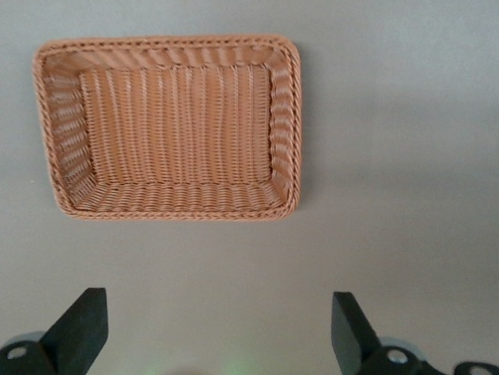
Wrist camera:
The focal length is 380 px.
So how far away from us is the basket near (167,128) in this picture?
1) 22.3 inches
2) 41.8 inches
1) 22.3 inches

Grasp planning: width of the basket near (167,128)?
1) 5.0 inches
2) 9.5 inches
2) 9.5 inches

Guess the length of the basket near (167,128).
1) 13.6 inches
2) 8.8 inches
1) 13.6 inches

